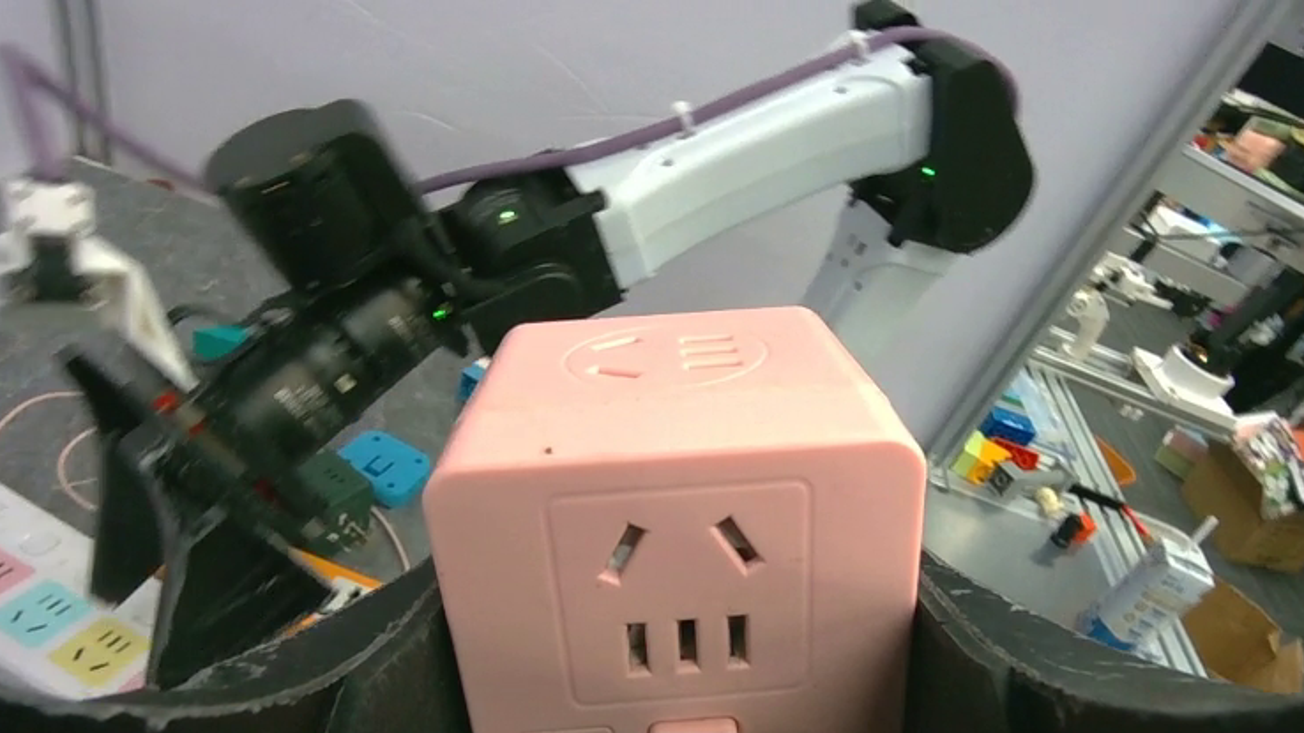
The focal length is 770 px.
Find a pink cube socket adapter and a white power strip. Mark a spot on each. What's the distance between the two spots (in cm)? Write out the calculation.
Pink cube socket adapter: at (675, 490), depth ≈ 8.9 cm
White power strip: at (20, 626), depth ≈ 41.0 cm
Offset across the image ≈ 37.8 cm
Depth offset = 41.0 - 8.9 = 32.1 cm
Distance = √(offset across the image² + depth offset²) = √(37.8² + 32.1²) = 49.6 cm
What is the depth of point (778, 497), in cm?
9.0
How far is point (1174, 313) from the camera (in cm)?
134.2
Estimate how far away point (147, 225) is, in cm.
75.1
